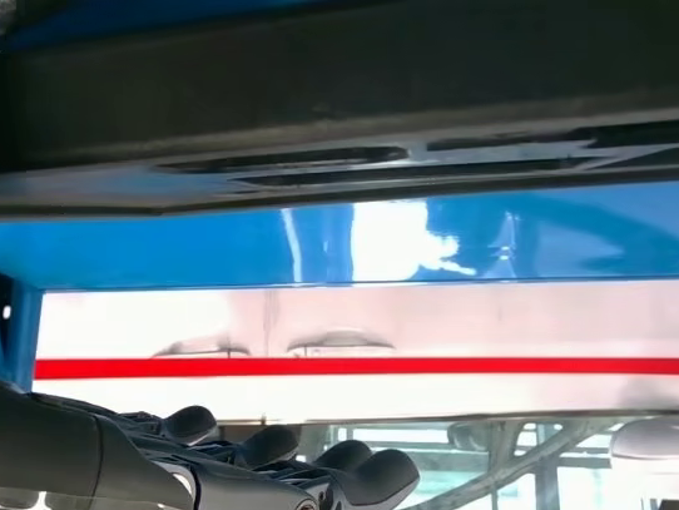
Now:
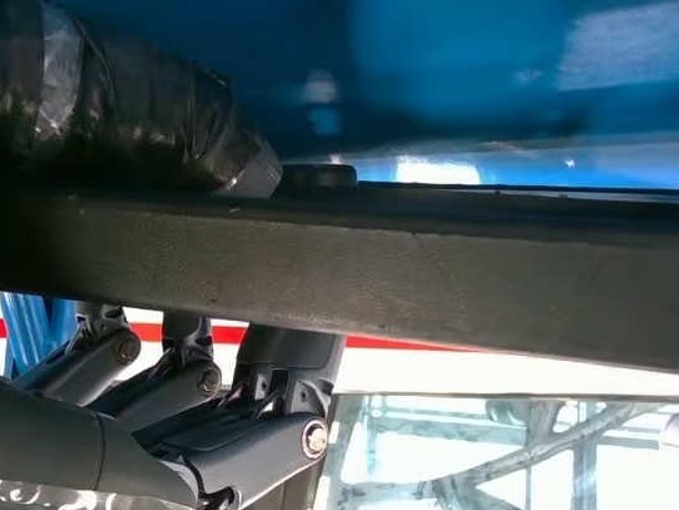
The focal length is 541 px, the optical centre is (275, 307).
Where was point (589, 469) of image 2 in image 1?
[548, 486]
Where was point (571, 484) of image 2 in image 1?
[535, 502]
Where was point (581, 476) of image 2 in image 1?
[543, 492]
